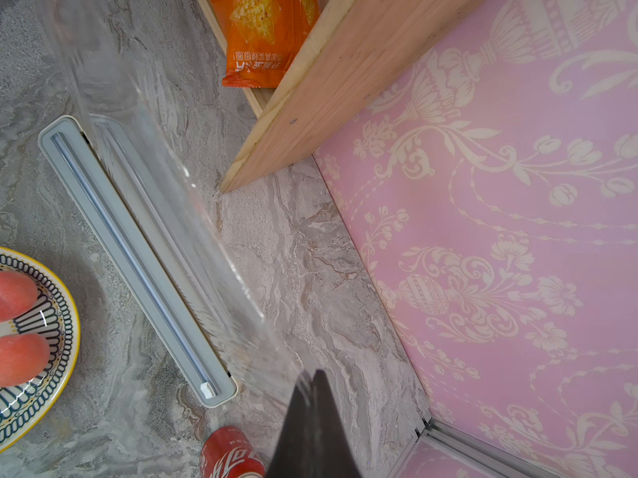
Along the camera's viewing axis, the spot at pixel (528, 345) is 15.9 in out.
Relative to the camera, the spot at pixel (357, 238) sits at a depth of 22.6 in.
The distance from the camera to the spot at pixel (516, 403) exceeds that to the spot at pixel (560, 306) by 4.2 in.
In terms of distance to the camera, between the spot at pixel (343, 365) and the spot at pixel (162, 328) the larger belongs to the spot at pixel (343, 365).
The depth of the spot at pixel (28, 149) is 12.5 in.
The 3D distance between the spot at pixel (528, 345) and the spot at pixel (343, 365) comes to 11.4 in.
